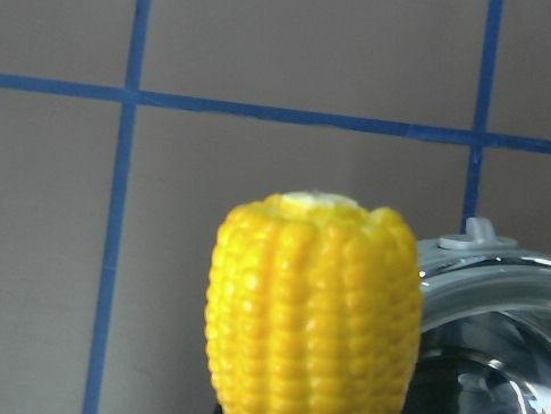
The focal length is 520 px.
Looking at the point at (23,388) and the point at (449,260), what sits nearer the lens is the point at (449,260).
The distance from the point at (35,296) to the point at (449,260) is 261 millimetres.
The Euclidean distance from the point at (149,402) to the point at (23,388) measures 83 millimetres.
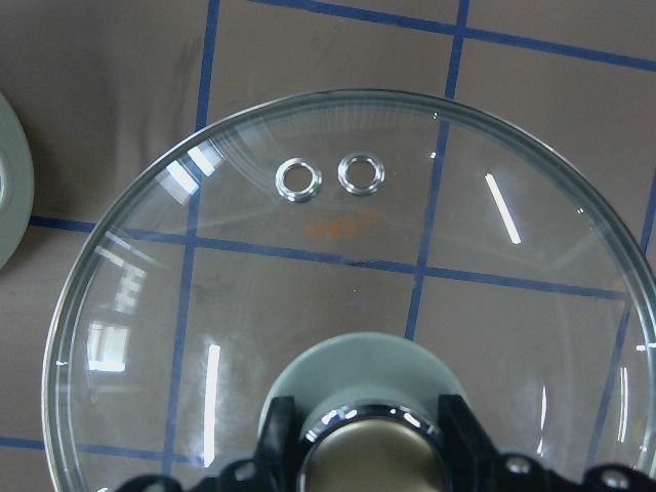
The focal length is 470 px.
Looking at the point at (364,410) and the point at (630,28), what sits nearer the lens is the point at (364,410).
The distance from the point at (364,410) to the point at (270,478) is 32 millimetres.
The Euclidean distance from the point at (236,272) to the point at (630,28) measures 456 millimetres.
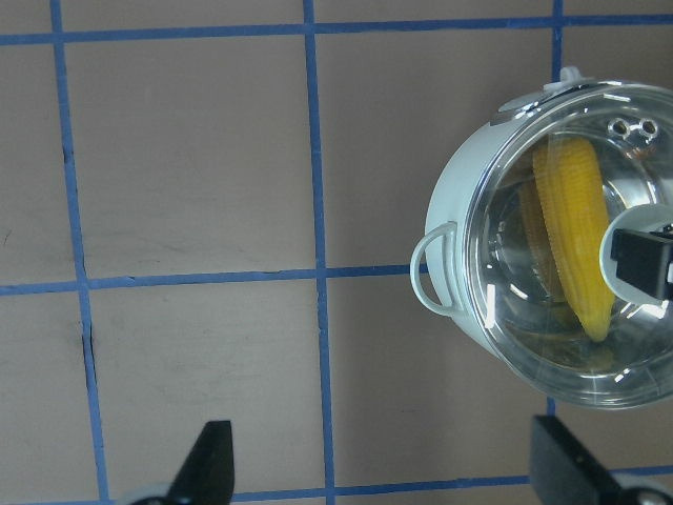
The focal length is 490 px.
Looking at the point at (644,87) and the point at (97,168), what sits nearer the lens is the point at (644,87).
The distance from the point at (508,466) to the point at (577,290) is 224 millimetres.
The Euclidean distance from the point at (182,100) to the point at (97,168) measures 107 millimetres.
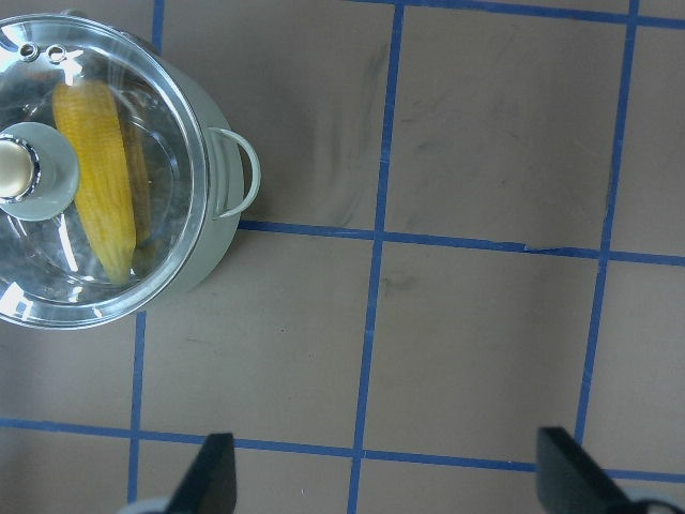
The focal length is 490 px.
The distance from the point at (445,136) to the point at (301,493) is 416 millimetres.
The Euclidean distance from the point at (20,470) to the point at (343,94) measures 542 millimetres.
